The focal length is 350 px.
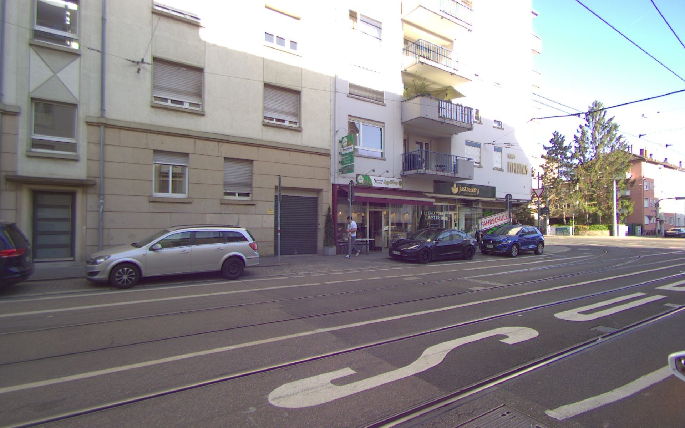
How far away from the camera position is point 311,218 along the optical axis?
1655 cm

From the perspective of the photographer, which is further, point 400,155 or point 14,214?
point 400,155

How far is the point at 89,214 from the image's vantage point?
454 inches

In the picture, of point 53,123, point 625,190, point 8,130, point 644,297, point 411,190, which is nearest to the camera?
point 644,297

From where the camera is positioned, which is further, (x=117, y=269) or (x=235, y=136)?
(x=235, y=136)

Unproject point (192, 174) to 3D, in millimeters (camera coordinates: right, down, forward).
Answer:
(-5781, -1547, 13312)

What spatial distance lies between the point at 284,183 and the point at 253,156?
5.68 ft

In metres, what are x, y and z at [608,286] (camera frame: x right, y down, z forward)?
(6.28, 1.60, 8.39)

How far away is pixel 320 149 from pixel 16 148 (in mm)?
10507

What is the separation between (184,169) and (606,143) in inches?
2320

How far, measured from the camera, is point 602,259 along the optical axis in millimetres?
14277

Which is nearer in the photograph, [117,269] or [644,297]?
[644,297]

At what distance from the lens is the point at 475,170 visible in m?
22.8

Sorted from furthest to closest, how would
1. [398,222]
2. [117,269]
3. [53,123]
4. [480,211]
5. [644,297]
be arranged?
[480,211]
[398,222]
[53,123]
[117,269]
[644,297]

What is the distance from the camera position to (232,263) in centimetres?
1039

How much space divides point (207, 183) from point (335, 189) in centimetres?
610

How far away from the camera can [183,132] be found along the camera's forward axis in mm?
13075

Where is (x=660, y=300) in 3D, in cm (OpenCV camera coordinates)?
(606, 155, 675)

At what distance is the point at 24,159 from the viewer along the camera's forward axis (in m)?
10.7

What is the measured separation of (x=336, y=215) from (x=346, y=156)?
10.1 ft

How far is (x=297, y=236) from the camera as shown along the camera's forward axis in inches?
633

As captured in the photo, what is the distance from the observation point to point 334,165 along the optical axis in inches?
658

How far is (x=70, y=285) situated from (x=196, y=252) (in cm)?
290
